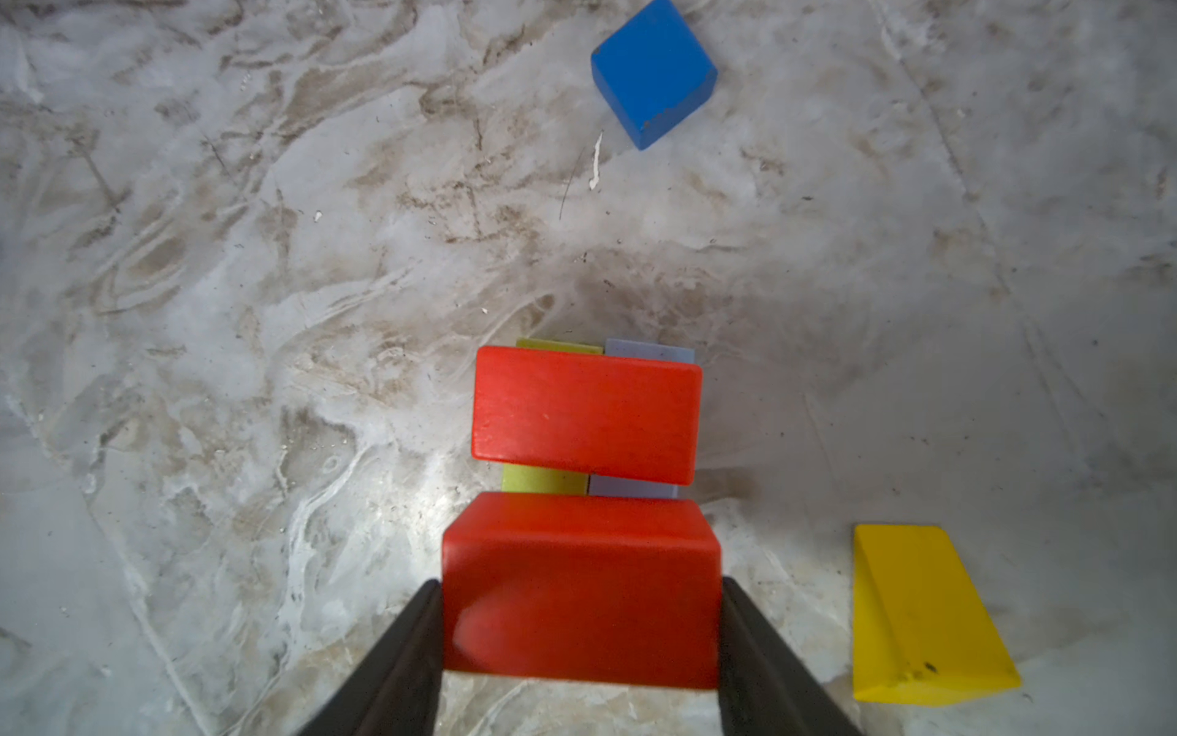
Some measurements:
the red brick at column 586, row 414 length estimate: 59mm
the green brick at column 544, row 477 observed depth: 122mm
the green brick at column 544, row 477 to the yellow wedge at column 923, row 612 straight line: 121mm
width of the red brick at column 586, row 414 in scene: 29mm
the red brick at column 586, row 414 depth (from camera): 107mm
